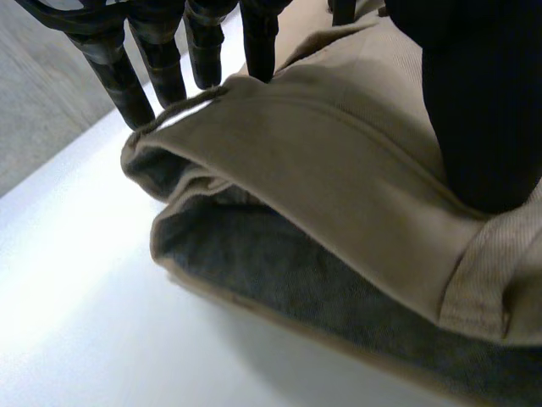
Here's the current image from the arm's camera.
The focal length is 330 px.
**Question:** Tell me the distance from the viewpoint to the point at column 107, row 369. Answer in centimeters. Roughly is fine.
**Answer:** 19 cm

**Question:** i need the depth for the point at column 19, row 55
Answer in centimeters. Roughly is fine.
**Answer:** 47 cm

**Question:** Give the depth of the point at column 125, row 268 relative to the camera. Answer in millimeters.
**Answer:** 240 mm

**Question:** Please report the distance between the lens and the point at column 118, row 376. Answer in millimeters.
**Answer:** 184 mm

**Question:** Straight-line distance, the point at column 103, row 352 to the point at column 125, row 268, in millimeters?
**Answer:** 60 mm

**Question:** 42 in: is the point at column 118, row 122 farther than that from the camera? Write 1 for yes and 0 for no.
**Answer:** 0

